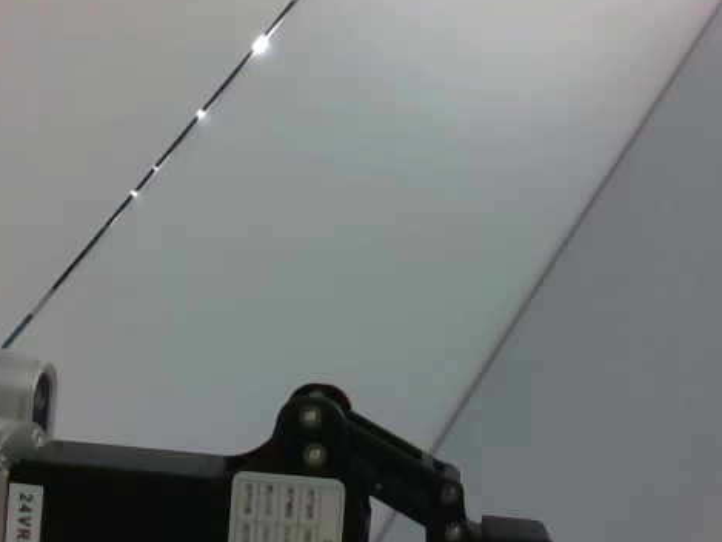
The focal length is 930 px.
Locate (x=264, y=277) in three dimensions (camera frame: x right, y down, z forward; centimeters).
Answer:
(-8.3, 0.6, 79.9)

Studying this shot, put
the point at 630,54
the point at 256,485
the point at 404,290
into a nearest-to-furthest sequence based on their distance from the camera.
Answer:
the point at 256,485
the point at 404,290
the point at 630,54

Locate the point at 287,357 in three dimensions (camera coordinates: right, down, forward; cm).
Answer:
(-6.4, 7.5, 80.3)

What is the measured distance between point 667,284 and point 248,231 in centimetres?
35.8

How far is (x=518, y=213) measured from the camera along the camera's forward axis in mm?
919

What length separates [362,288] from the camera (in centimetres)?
84.0

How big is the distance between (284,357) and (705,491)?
0.349m

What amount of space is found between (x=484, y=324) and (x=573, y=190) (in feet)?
0.570

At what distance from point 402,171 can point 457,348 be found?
175 mm

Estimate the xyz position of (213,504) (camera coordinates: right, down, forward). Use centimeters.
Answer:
(-3.7, 5.8, 23.0)

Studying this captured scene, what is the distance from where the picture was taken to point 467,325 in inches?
34.88

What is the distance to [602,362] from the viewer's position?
2.579 feet

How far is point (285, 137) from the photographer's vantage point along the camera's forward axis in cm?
82.0

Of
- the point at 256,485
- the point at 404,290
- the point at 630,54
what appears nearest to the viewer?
the point at 256,485

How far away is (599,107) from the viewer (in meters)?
0.971

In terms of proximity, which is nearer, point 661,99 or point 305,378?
point 305,378

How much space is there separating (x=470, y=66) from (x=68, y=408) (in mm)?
488

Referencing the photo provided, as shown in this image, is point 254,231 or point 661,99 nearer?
point 254,231

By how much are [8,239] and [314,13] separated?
1.104ft

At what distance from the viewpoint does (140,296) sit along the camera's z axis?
0.750 metres

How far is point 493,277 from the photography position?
0.903m

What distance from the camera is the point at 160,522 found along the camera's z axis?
0.759 ft

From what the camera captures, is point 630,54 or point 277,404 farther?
point 630,54
